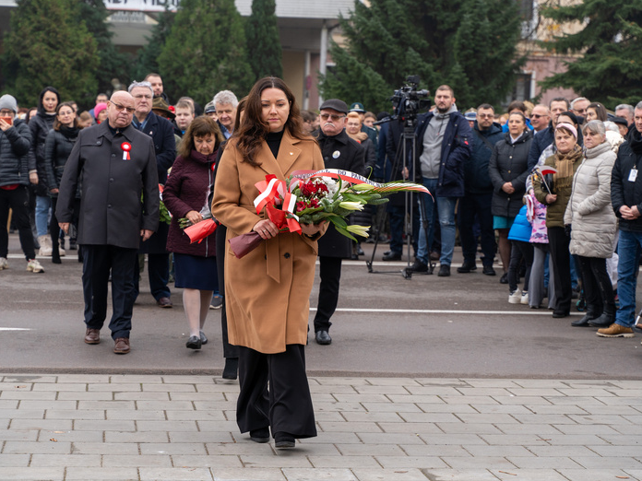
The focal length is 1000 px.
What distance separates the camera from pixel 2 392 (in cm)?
667

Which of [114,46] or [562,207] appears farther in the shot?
[114,46]

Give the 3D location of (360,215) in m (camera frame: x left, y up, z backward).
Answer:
(-0.50, 0.32, -12.72)

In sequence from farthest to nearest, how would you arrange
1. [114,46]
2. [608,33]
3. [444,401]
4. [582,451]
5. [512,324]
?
[114,46] > [608,33] > [512,324] > [444,401] > [582,451]

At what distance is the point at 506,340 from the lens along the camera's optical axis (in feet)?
31.1

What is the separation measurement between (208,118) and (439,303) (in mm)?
4025

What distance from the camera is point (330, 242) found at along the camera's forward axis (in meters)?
8.59

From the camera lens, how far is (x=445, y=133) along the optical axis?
45.0ft

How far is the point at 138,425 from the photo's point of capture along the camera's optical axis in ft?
19.7

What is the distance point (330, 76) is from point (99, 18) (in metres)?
10.5

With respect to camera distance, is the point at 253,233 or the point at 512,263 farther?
the point at 512,263

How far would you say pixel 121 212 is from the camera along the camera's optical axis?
8.35 m

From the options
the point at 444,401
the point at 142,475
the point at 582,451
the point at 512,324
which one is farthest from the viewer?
the point at 512,324

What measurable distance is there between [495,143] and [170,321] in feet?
20.5

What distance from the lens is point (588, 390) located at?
7534mm

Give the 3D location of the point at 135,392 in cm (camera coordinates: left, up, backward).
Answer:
(129, -105, -688)

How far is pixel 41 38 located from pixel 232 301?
88.3 ft

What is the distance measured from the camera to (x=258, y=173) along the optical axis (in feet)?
19.0

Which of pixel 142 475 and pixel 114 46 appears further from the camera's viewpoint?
pixel 114 46

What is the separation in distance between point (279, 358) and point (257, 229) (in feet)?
2.53

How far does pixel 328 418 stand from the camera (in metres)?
6.37

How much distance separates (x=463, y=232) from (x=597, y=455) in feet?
28.0

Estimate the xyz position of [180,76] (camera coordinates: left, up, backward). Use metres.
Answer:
(4.55, 5.32, -32.18)
